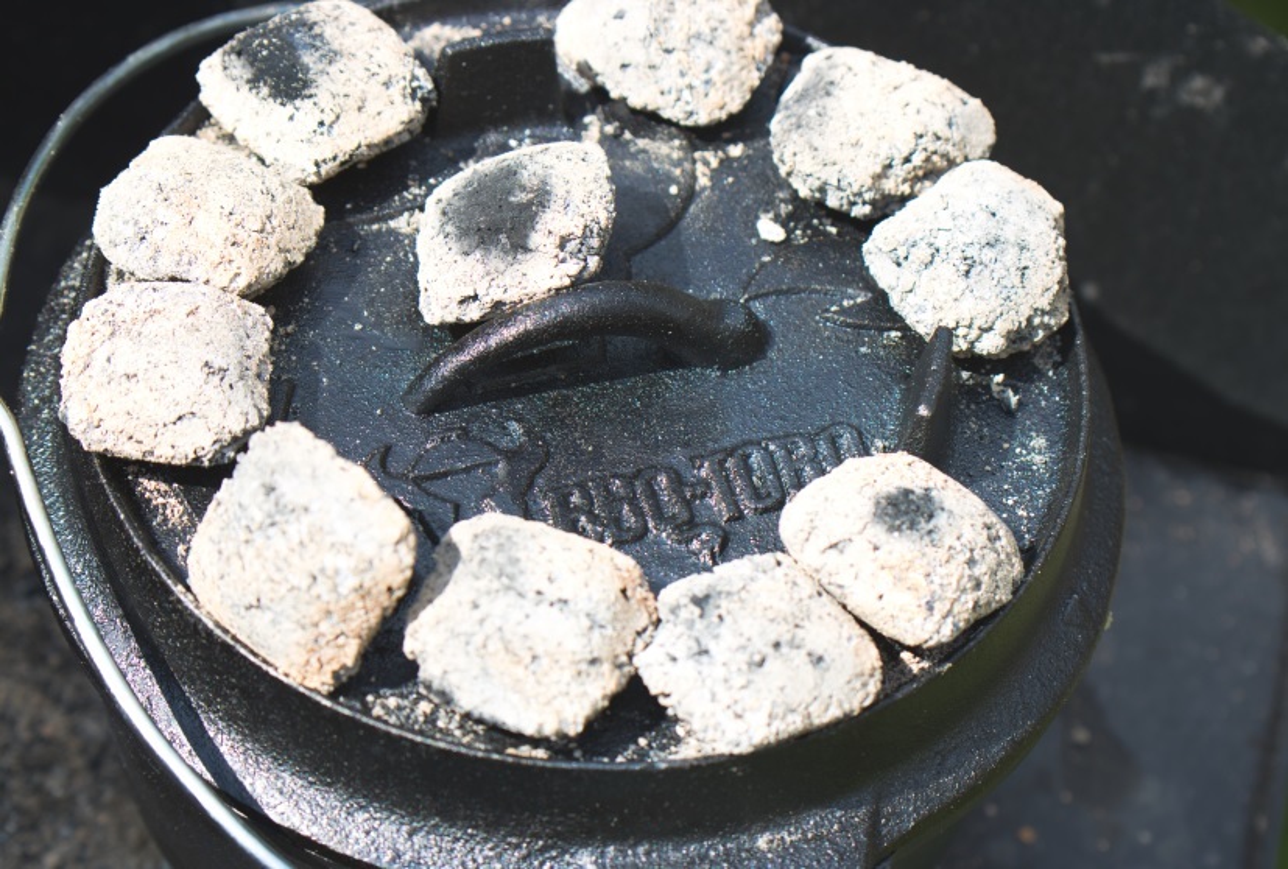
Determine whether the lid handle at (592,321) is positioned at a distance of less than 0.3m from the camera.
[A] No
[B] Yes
[A] No
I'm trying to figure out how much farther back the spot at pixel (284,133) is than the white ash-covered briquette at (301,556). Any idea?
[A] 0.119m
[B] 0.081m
[B] 0.081m
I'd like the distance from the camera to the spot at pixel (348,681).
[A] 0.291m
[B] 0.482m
[B] 0.482m
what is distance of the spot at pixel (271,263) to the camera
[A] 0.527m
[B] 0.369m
[A] 0.527m
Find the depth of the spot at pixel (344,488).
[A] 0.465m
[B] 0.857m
[A] 0.465m
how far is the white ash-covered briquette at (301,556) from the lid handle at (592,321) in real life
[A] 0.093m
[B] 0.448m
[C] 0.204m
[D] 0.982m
[A] 0.093m
